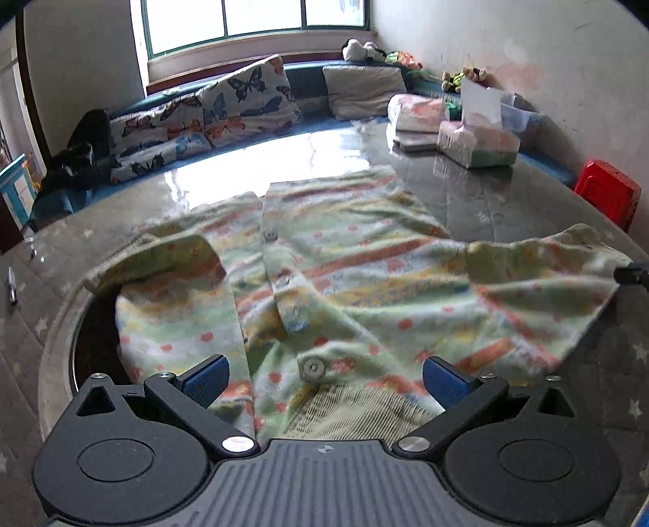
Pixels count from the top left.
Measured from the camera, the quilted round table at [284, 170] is 41 centimeters away.
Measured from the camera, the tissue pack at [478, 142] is 37 centimeters away.
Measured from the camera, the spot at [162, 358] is 19 centimeters away.
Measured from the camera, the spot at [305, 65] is 161 centimeters away.
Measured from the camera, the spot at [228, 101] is 146 centimeters away.
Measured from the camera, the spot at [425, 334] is 20 centimeters away.
